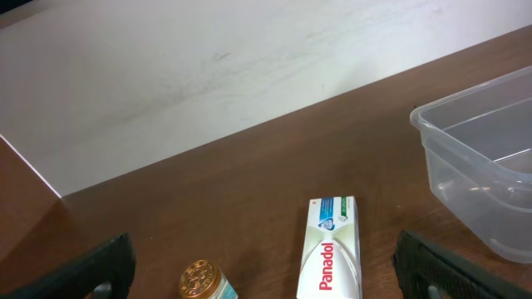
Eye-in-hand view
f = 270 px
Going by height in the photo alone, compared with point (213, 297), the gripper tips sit higher.
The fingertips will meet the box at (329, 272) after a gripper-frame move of 2.2 inches right, 5.0 inches down and 3.6 inches forward.
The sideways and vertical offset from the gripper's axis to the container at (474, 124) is 8.6 inches right and 1.1 inches down.
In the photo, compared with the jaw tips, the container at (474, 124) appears higher.
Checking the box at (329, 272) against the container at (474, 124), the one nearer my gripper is the box.
